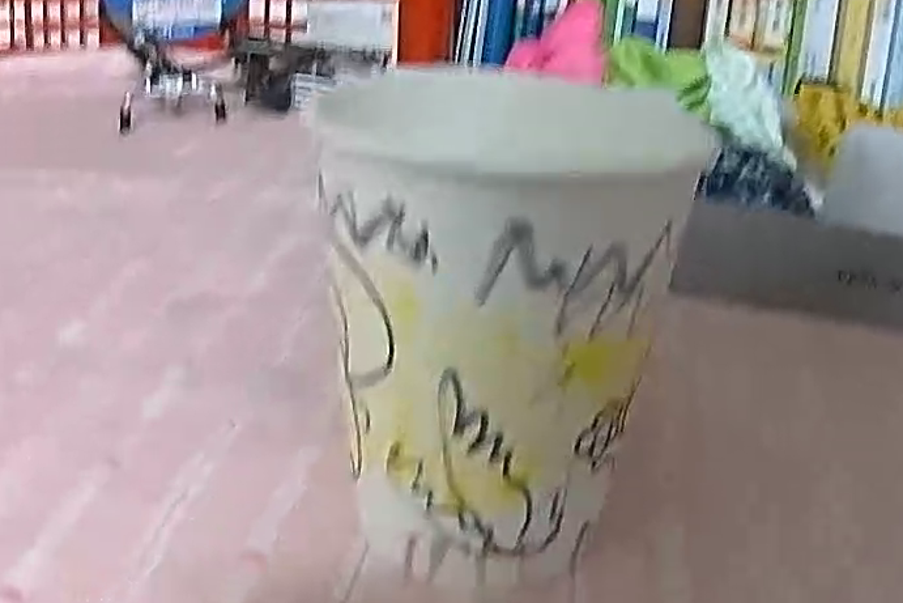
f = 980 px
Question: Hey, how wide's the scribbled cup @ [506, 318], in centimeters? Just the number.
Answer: 5.9

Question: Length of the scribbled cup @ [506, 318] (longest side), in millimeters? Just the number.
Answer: 102

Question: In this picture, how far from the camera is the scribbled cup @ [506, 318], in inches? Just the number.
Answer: 6.2

